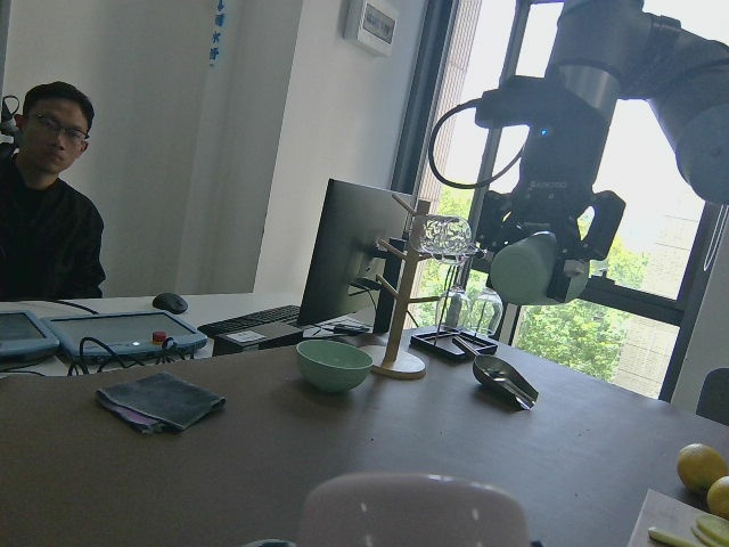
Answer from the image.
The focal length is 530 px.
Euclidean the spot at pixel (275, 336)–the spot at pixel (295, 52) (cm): 173
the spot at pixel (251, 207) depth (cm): 266
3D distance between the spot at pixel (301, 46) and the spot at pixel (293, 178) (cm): 62
